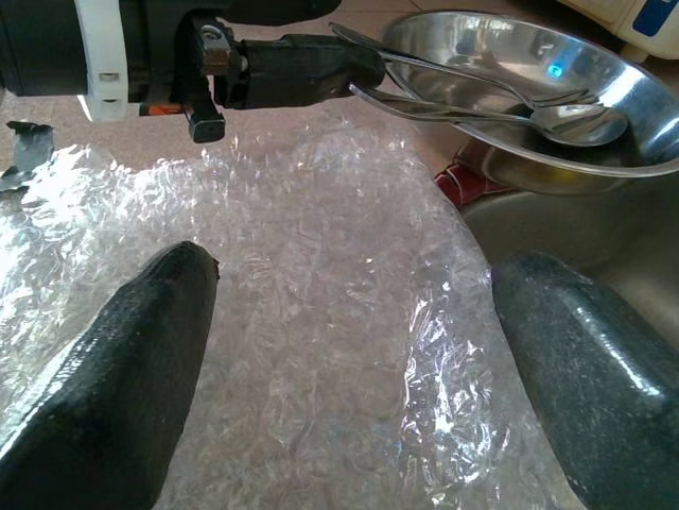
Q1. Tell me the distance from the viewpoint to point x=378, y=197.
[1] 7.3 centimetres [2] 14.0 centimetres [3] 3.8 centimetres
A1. [2]

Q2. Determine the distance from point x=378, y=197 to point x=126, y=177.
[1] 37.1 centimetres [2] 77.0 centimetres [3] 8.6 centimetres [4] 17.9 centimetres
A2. [3]

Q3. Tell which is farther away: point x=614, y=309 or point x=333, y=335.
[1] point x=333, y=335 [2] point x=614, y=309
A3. [1]

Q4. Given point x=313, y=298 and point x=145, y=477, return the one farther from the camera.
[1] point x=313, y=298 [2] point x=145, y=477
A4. [1]

